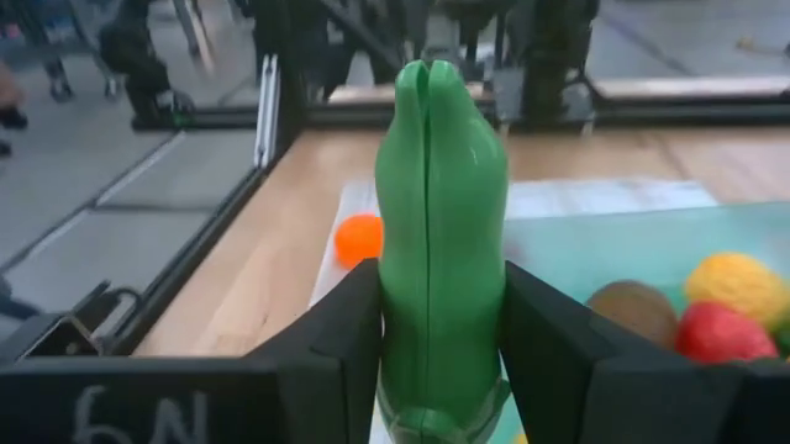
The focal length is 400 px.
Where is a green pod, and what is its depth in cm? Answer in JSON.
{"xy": [442, 159], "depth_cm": 7.6}
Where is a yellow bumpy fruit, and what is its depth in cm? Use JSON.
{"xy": [731, 281], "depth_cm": 25.1}
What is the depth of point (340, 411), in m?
0.063
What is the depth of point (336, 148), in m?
0.553
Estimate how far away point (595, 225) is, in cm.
28.3
